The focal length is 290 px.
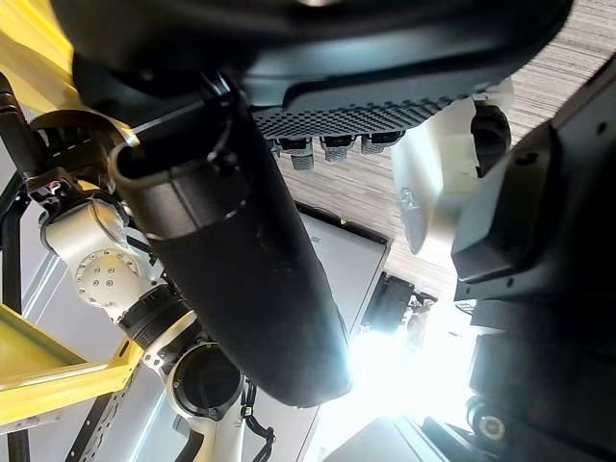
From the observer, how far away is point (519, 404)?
0.346 ft

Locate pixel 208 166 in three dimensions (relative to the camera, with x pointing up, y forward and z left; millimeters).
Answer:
(14, 56, 20)

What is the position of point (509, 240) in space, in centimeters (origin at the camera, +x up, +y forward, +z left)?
(-0.1, 11.0, -7.4)

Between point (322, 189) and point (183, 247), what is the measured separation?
4.694 ft

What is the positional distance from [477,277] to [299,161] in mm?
98

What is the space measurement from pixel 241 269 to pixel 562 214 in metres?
0.105

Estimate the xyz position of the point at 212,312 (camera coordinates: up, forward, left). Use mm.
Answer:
(-19, 74, 25)

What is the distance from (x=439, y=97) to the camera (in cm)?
6.0

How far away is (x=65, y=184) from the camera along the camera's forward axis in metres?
0.299

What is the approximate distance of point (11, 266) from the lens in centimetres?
56.6

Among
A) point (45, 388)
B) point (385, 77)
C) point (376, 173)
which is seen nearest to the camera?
point (385, 77)

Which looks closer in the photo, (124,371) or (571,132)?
(571,132)

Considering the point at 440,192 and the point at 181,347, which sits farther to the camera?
the point at 181,347

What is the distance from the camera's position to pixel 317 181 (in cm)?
142.7

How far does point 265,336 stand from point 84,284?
29.9 cm

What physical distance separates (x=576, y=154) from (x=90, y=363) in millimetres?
592

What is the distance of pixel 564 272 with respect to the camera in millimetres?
95

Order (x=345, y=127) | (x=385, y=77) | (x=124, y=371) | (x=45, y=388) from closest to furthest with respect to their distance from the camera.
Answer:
(x=385, y=77), (x=345, y=127), (x=45, y=388), (x=124, y=371)

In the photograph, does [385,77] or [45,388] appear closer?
[385,77]

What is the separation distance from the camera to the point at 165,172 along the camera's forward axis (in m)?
0.056

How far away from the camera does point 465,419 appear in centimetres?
11.8

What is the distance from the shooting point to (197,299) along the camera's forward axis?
73 mm

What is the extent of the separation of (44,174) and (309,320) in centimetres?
37.0
